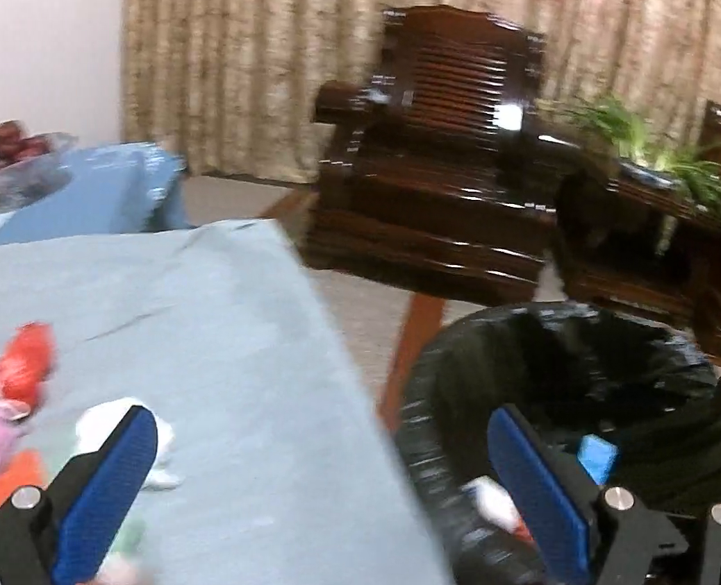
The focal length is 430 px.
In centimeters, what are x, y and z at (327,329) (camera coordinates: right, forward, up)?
(-2.7, 35.2, -3.1)

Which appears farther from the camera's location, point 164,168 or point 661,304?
point 661,304

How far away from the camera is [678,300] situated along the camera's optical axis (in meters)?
1.383

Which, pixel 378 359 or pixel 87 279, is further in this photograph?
pixel 378 359

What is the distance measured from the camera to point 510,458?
0.099m

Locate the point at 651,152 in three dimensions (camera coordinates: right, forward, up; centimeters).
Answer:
(111.8, 128.5, 52.7)

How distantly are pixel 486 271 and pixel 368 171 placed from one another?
19.02 inches

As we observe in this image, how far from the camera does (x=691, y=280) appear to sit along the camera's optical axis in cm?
137.1

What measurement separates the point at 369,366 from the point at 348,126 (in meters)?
0.760

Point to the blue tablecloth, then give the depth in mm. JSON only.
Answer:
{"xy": [196, 314], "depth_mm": 377}

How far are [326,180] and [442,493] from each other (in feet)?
3.914

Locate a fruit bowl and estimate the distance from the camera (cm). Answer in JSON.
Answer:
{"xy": [23, 167], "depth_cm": 53.2}

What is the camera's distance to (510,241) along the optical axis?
1258mm

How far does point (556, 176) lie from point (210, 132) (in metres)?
1.780

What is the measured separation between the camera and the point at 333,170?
129.0 cm

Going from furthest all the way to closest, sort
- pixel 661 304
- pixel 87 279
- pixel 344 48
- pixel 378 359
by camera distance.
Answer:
pixel 344 48, pixel 661 304, pixel 378 359, pixel 87 279

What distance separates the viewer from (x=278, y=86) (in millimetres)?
1977

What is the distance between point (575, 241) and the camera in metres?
1.540

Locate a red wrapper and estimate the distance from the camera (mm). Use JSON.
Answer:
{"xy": [24, 362], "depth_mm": 243}

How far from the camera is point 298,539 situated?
212mm
